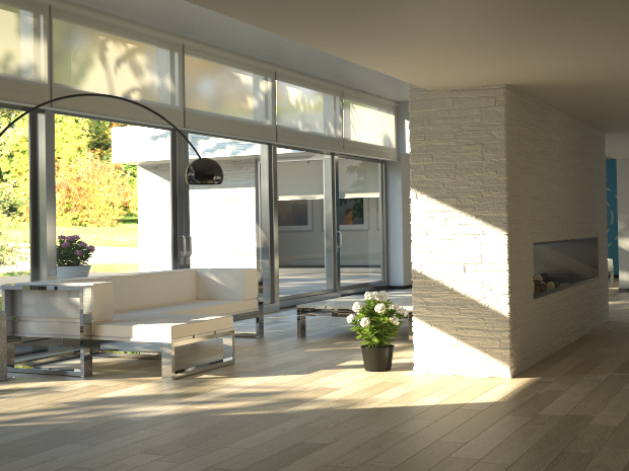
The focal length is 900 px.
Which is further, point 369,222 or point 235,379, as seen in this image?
point 369,222

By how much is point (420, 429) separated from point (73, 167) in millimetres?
4813

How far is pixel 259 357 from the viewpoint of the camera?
7243mm

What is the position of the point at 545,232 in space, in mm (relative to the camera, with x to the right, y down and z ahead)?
(1772, -23, 6804)

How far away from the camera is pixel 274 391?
569cm

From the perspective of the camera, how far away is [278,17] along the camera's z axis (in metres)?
3.97

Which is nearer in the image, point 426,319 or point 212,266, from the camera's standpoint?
point 426,319

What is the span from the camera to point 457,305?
19.9 ft

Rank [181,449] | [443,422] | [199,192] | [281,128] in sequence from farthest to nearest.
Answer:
[281,128], [199,192], [443,422], [181,449]

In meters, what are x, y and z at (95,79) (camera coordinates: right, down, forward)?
(-1.99, -1.43, 8.34)

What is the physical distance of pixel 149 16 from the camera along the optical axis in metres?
8.60

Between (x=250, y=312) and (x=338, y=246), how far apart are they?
461cm

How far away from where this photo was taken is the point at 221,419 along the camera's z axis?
4897 millimetres

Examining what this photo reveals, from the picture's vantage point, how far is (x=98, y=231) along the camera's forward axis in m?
8.46

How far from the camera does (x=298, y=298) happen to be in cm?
1185

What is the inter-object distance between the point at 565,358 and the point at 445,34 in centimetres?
330

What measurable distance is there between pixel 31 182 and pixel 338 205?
5744 mm

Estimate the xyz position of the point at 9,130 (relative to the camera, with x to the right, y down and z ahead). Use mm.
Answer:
(-2522, -879, 7657)

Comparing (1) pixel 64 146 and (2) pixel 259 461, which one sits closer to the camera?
(2) pixel 259 461

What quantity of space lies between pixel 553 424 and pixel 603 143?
521 centimetres

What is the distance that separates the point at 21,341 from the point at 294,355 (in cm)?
206

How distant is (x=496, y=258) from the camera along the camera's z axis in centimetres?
592

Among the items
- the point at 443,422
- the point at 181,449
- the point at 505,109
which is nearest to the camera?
the point at 181,449
